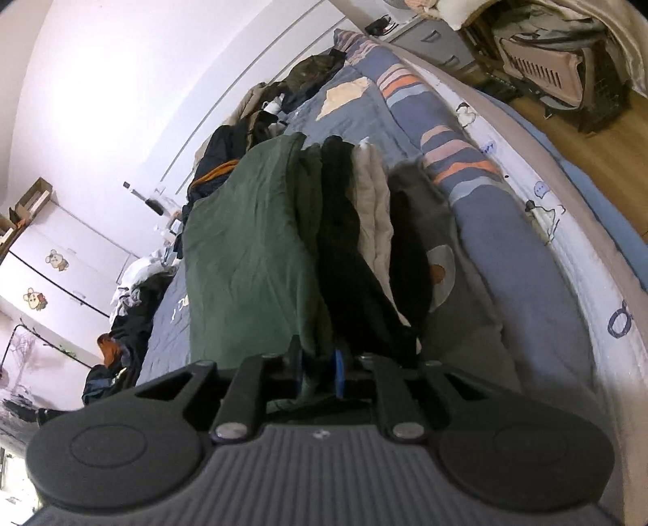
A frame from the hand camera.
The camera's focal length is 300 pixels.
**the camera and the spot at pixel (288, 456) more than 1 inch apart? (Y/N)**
Y

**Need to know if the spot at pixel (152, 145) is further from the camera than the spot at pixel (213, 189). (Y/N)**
Y

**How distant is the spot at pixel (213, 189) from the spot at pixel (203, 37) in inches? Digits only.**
42.5

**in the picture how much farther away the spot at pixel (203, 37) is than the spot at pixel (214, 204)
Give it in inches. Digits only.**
34.3

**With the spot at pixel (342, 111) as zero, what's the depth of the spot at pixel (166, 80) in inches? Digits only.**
27.9

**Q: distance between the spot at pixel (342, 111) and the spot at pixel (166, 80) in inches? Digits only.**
56.6

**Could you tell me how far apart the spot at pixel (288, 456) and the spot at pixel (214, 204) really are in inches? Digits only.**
13.6

